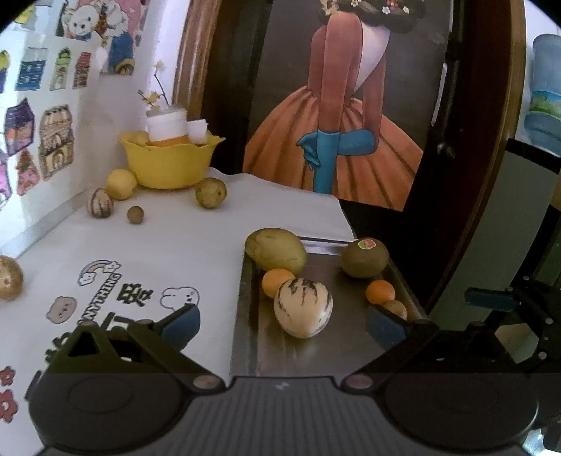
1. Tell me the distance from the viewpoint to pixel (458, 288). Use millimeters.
704
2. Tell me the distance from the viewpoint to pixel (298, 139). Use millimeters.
774
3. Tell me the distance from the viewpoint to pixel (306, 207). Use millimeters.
515
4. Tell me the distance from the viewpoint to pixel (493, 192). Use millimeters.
573
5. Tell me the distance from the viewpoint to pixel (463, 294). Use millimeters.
679
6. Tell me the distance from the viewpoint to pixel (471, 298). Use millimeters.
199
